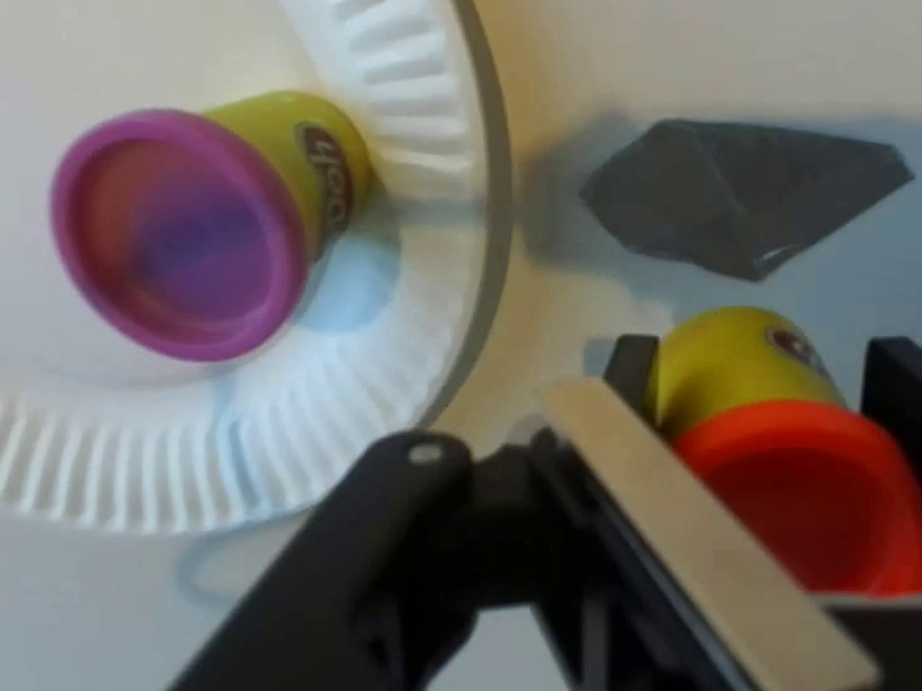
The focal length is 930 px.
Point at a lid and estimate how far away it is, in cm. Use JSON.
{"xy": [809, 472], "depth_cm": 13.0}
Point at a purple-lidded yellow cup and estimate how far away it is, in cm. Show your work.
Position in the image: (209, 199)
Edge pixels: (199, 114), (233, 358)
Size in the image = √((233 − 199)² + (358 − 114)²) = 246 px
True size ≈ 5.0 cm
Depth = focal length × true size ÷ size in the image = 930 × 5.0 ÷ 246 = 18.9 cm
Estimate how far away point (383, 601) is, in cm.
9.5
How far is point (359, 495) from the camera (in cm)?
10.5
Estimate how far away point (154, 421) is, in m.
0.266
